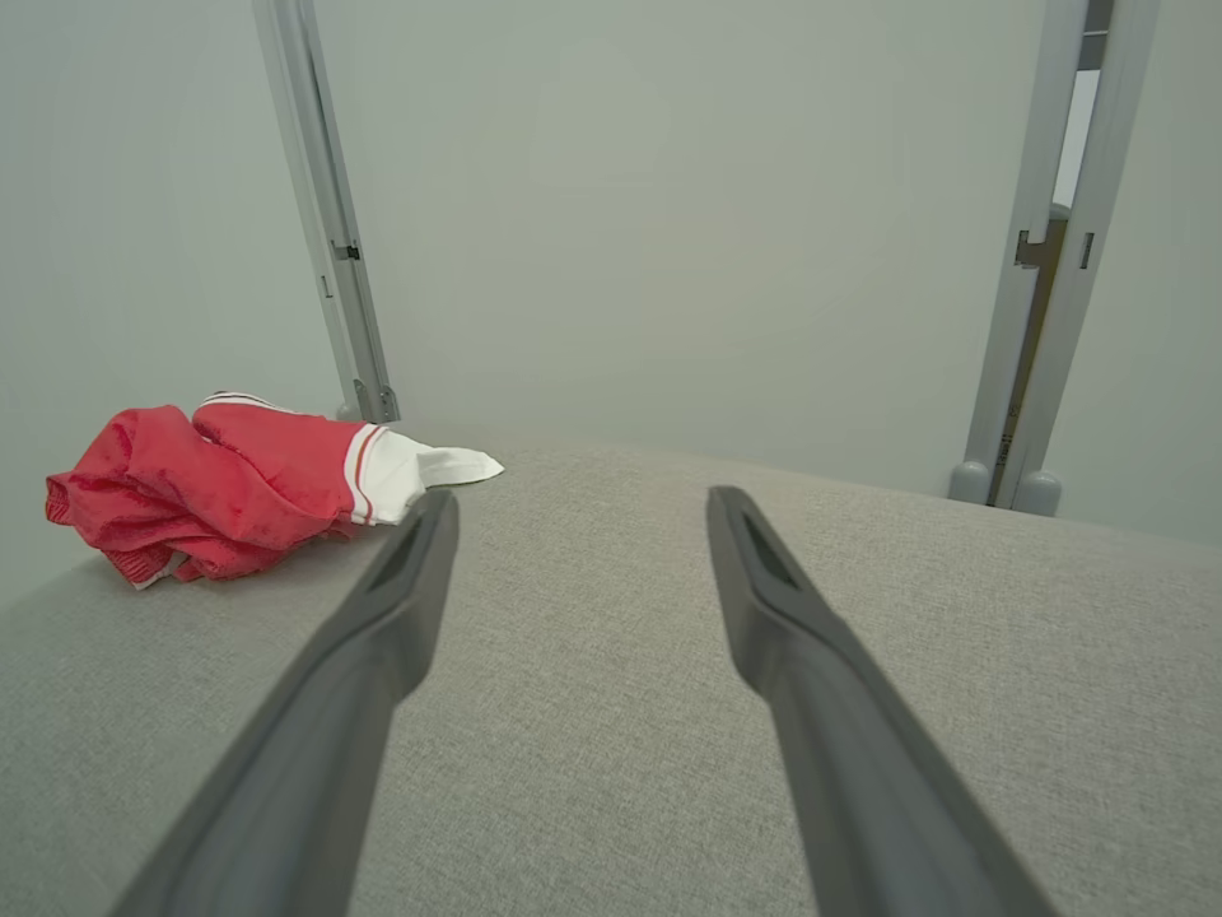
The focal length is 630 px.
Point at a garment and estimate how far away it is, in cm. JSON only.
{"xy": [195, 494], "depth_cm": 38.9}
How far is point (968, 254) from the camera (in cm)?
66.4
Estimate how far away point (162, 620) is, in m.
0.388
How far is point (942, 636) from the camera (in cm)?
30.5
